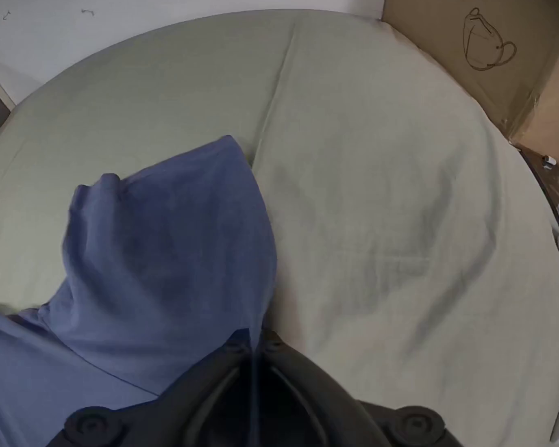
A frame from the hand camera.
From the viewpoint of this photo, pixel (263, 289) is 131 mm away.
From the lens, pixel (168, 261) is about 135 mm away.
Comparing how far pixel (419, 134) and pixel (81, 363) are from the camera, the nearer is pixel (81, 363).
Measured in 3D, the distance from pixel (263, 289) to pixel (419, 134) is 220 mm.
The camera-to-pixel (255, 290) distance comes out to 130 mm.
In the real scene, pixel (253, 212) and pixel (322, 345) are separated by 94 mm, point to point.
